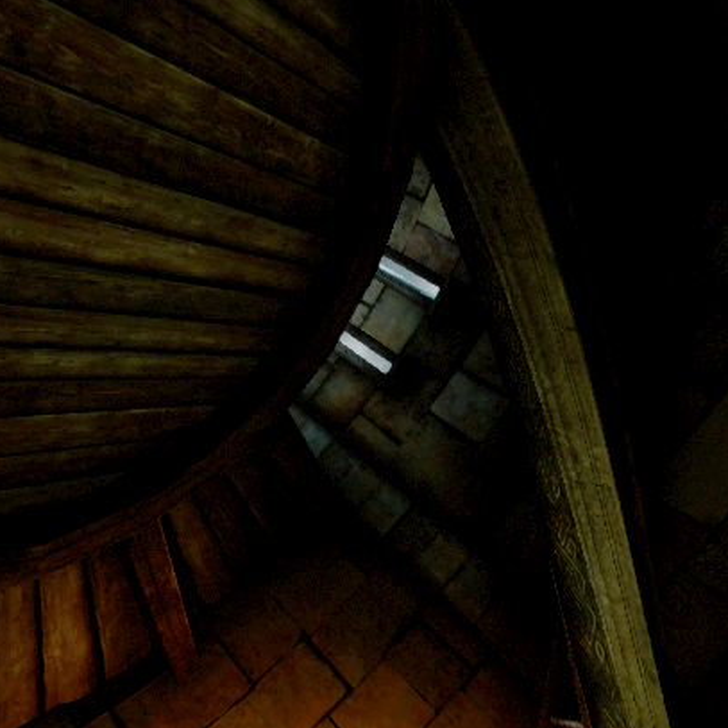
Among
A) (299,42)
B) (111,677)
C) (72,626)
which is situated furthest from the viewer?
(111,677)

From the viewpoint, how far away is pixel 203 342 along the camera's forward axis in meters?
2.97

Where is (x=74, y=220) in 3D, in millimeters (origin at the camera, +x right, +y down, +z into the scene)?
(-1097, -532, 2131)

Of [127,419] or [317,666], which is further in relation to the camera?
[317,666]

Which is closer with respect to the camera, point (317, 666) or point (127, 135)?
point (127, 135)

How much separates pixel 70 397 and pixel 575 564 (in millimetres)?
2427

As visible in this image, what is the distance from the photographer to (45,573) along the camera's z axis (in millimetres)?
2651

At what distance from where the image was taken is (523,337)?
291cm

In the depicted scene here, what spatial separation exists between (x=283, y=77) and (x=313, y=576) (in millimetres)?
4395

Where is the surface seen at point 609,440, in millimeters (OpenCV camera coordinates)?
(1238, 412, 3044)

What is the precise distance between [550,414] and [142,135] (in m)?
2.15

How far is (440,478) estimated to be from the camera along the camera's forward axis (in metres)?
5.68

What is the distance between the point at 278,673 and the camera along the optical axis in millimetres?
4855

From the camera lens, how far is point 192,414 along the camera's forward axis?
319 cm

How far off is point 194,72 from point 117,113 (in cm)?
35

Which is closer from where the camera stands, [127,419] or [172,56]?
[172,56]

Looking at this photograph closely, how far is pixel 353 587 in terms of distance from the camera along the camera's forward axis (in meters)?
5.35

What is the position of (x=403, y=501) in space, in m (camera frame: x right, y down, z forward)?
(0.37, 1.37, 5.56)

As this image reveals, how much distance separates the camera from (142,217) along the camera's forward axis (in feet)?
7.69

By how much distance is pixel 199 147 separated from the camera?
2.39 meters

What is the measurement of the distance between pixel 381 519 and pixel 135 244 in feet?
12.8

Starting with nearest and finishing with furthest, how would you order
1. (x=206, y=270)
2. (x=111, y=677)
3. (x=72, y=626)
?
(x=206, y=270) < (x=72, y=626) < (x=111, y=677)

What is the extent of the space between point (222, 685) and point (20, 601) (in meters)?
2.20
